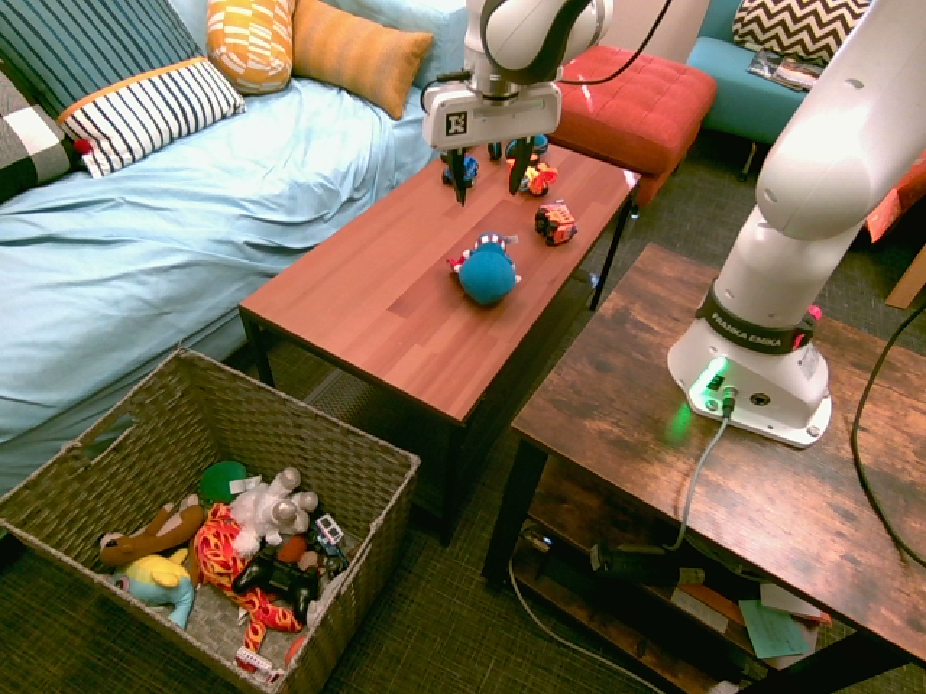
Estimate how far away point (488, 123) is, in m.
0.774
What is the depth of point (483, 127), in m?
0.776
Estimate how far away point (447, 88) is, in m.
0.735
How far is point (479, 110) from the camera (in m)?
0.759
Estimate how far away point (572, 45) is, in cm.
60.0
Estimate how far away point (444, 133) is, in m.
0.760
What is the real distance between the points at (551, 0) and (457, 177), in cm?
30.7
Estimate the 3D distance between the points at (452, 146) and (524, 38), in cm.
22.6
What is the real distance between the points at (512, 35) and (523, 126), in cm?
22.9
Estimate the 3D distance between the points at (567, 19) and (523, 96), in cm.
21.5
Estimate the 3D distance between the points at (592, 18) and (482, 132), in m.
0.210
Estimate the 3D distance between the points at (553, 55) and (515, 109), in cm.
20.4
